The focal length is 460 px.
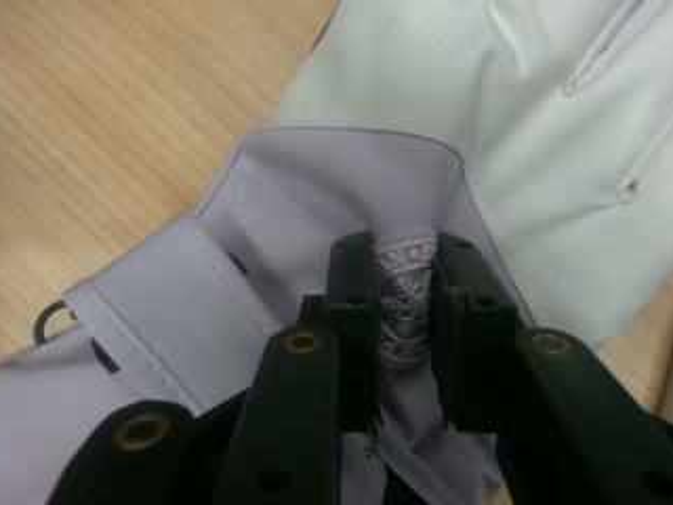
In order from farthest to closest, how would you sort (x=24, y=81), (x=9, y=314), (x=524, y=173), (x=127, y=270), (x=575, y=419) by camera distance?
(x=24, y=81) → (x=9, y=314) → (x=524, y=173) → (x=127, y=270) → (x=575, y=419)

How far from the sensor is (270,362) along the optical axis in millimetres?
66

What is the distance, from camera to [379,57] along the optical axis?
0.329 feet

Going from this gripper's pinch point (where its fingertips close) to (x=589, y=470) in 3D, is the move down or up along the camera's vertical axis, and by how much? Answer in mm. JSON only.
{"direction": "down", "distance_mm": 17}

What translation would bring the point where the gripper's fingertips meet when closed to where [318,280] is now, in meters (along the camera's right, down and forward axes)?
(-0.018, 0.001, 0.004)

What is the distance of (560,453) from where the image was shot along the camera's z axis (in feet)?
0.179

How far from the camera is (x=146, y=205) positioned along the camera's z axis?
6.37 inches

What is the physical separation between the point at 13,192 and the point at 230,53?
0.301 ft

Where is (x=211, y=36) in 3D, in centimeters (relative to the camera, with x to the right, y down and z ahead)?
(-4.9, -8.4, 17.9)

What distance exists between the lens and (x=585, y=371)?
0.209 feet

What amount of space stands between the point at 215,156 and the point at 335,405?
0.129 m

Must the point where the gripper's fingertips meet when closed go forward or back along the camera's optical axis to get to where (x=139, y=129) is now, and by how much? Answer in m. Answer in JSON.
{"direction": "forward", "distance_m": 0.057}

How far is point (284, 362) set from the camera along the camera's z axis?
0.217 feet

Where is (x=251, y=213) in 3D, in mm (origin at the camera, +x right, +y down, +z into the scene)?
(-22, -10, 120)

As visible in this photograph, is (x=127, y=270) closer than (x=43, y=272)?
Yes

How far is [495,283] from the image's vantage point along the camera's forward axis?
8.2cm

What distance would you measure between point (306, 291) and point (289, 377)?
5.4cm

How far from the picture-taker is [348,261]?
0.091 meters

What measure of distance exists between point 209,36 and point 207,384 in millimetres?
146

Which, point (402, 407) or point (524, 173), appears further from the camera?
point (524, 173)

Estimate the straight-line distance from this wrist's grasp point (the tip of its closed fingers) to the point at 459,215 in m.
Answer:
0.024

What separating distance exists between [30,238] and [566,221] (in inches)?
6.59

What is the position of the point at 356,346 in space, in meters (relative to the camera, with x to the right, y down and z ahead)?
(0.003, 0.015, 0.076)

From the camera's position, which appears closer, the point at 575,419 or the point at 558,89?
the point at 575,419

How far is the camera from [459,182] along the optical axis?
113mm

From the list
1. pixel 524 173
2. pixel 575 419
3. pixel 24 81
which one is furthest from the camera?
pixel 24 81
